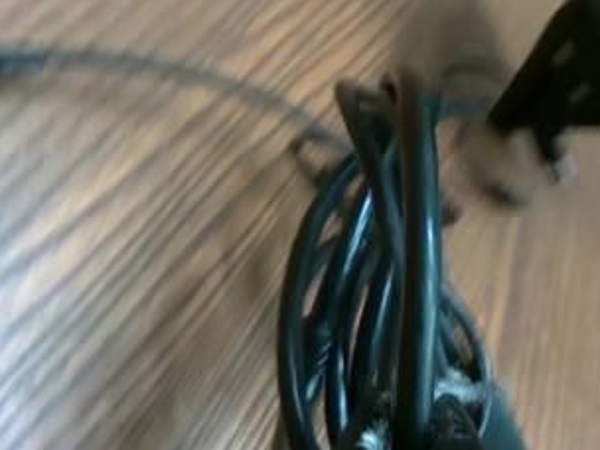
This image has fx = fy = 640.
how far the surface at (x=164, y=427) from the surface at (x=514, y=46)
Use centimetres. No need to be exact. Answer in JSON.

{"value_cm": 31}

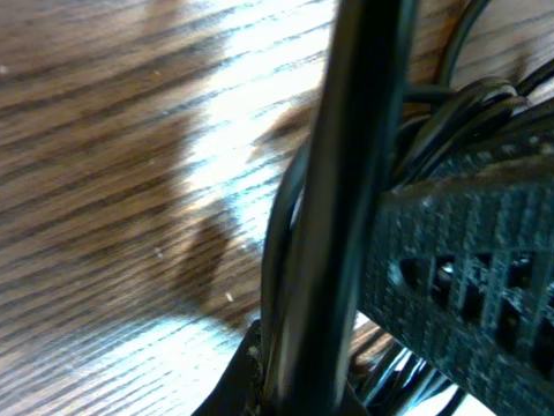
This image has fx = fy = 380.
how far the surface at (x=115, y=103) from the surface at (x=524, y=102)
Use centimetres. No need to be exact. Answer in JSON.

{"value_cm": 9}

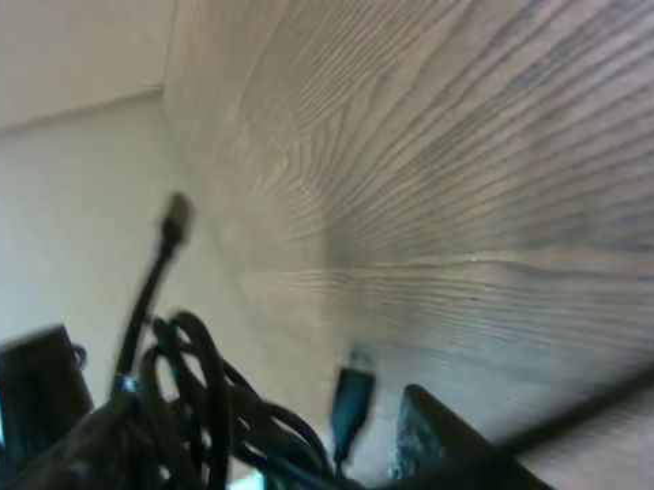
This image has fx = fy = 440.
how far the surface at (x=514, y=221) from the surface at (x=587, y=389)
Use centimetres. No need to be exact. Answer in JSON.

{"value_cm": 9}

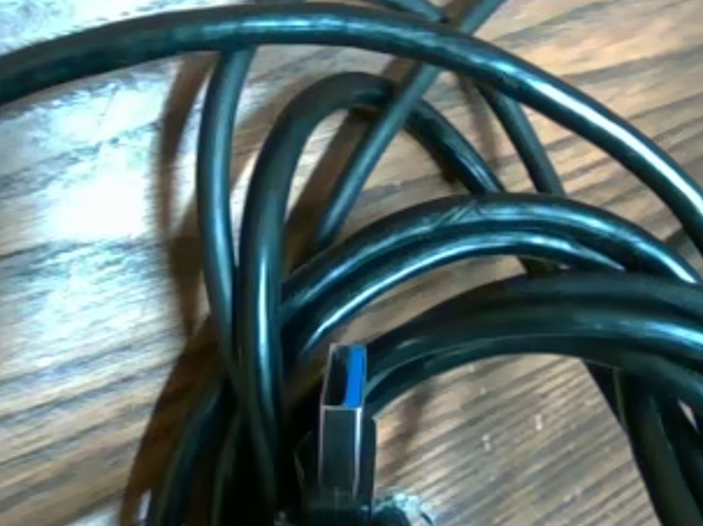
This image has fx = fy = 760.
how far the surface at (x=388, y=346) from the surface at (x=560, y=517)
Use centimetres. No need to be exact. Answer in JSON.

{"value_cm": 7}

